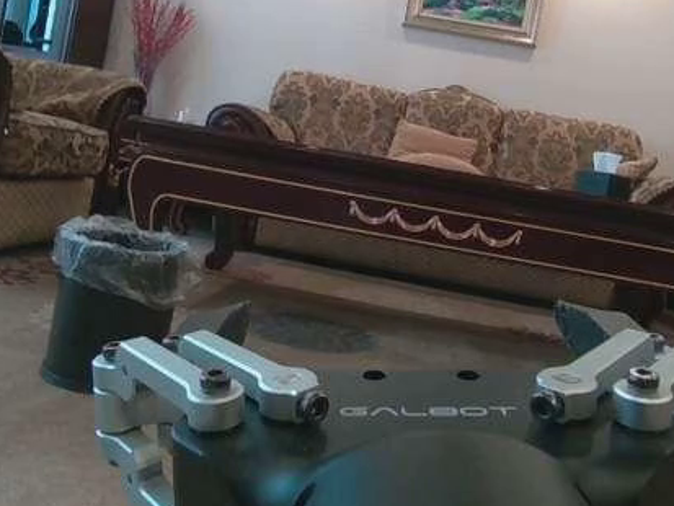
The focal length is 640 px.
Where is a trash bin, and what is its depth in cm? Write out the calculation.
Location: (126, 276)
Opposite edges: (56, 300), (171, 312)
Size in pixels = √((171 − 56)² + (312 − 300)²) = 116 px
Actual size ≈ 20.4 cm
Distance from the camera = focal length × actual size ÷ size in pixels = 640 × 20.4 ÷ 116 = 112.6 cm
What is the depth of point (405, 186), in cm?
169.4
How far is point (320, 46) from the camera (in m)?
3.90
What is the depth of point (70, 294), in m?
1.14
